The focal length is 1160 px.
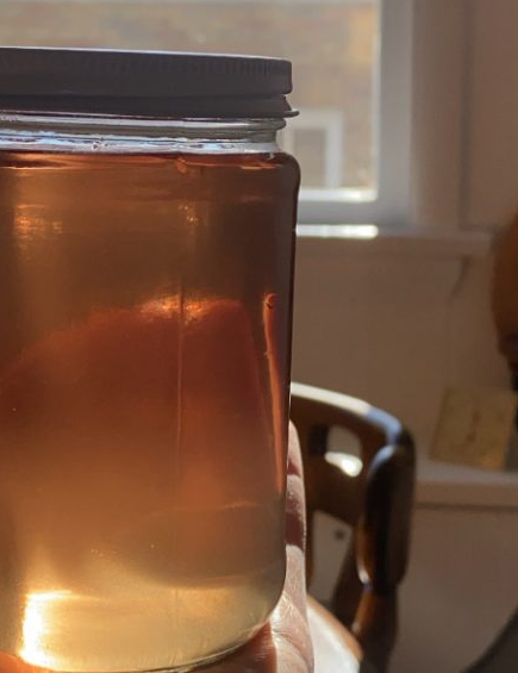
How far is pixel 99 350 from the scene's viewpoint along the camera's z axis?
37 centimetres

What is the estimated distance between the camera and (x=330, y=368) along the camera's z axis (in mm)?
1952

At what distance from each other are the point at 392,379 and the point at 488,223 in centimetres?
30

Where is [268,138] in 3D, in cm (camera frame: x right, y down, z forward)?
(0, -7, 41)

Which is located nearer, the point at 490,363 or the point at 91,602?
the point at 91,602

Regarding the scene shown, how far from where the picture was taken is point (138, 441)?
38 centimetres

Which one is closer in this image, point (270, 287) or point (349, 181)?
point (270, 287)

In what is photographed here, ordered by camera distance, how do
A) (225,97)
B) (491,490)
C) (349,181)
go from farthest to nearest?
1. (349,181)
2. (491,490)
3. (225,97)

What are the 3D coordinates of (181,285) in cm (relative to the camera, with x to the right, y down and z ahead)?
(-3, -2, 38)

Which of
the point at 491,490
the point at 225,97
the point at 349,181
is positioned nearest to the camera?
the point at 225,97

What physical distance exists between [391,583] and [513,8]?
996 millimetres

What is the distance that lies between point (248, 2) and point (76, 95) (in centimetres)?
177

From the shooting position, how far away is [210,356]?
386 mm

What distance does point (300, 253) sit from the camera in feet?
6.33

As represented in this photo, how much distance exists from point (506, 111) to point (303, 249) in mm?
395

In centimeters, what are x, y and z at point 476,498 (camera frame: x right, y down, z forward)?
(32, 24, 176)

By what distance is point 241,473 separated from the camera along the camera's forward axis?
40 cm

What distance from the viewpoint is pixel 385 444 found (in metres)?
1.36

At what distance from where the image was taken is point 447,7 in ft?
5.98

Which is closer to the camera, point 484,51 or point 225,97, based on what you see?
point 225,97

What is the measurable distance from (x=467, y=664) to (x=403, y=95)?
3.06 ft

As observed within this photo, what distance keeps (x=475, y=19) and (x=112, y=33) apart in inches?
25.4

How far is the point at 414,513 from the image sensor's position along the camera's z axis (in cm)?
180
